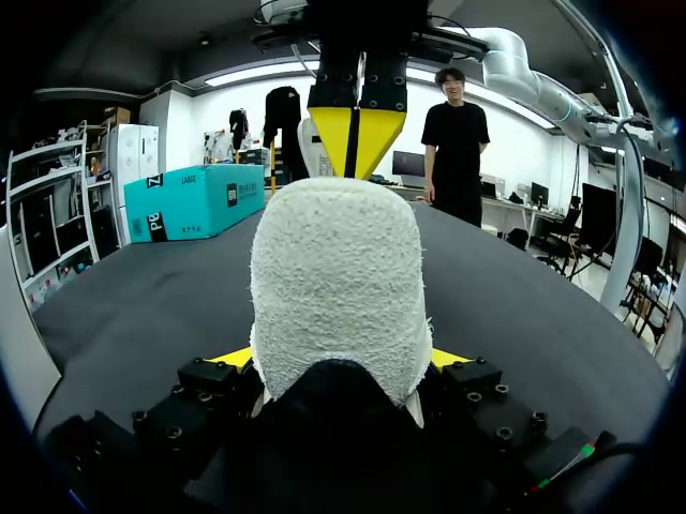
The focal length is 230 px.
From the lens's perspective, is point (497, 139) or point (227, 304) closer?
point (227, 304)

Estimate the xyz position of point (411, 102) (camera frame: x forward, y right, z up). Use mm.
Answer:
(2635, 1041, 2389)

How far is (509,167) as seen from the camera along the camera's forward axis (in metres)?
2.903

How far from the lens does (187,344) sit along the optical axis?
5.66 inches

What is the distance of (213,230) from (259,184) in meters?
0.336

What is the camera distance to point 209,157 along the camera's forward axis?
2910 millimetres

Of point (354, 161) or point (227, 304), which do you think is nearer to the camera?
point (354, 161)

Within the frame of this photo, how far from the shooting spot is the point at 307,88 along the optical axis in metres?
2.589

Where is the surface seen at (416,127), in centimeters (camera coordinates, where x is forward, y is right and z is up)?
(278.6, 111.2, 199.0)

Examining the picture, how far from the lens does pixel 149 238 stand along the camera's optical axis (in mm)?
400

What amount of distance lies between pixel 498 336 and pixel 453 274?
0.433ft

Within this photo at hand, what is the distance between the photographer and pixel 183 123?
2.490 meters

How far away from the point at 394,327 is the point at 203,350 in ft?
0.506

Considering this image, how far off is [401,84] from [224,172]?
1.604ft

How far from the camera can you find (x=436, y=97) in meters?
2.580

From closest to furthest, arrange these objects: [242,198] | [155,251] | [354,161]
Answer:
1. [354,161]
2. [155,251]
3. [242,198]

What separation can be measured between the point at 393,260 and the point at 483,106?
14.147ft

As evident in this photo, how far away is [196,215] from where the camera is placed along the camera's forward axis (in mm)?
393

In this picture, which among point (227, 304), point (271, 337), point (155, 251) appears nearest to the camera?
point (271, 337)

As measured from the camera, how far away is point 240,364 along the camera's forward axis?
0.076m

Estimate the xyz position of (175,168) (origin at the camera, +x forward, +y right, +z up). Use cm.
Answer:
(257.5, -255.5, 145.0)

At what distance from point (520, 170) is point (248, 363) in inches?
183.71

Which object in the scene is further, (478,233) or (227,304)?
(478,233)
